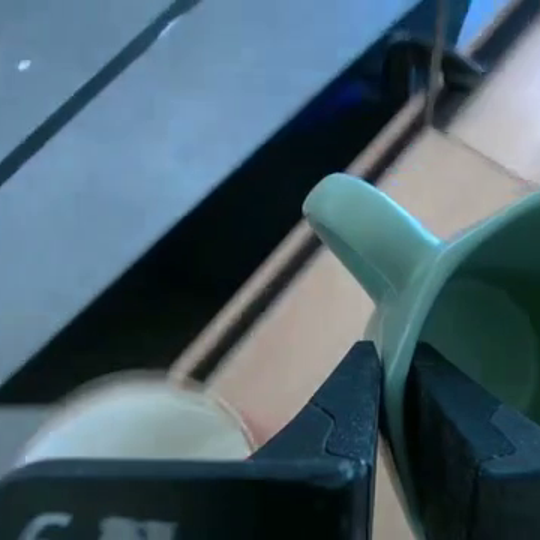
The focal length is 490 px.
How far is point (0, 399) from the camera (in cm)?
49.1
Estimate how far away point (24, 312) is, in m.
1.168
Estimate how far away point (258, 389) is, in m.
0.273
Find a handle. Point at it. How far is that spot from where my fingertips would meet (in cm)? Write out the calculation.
Where the fingertips would meet: at (386, 359), depth ≈ 11.0 cm
Handle: at (372, 234), depth ≈ 12.0 cm
Ahead = object depth − fingertip depth = 12.0 − 11.0 = 1.0 cm
Right of the fingertips ≈ -0.2 cm
Down from the fingertips ≈ -2.9 cm
Total distance = √(ahead² + right² + down²) = √(1.0² + (-0.2)² + (-2.9)²) = 3.1 cm
